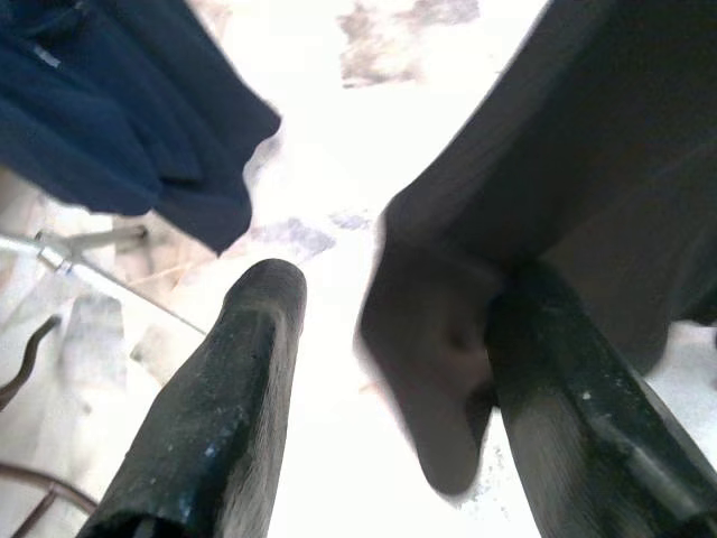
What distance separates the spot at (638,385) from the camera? 6.3cm
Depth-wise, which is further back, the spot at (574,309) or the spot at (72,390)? the spot at (72,390)
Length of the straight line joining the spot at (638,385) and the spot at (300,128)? 100.9cm
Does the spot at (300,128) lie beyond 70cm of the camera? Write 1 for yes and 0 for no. 1
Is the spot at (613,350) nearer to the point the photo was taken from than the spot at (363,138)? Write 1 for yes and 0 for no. 1
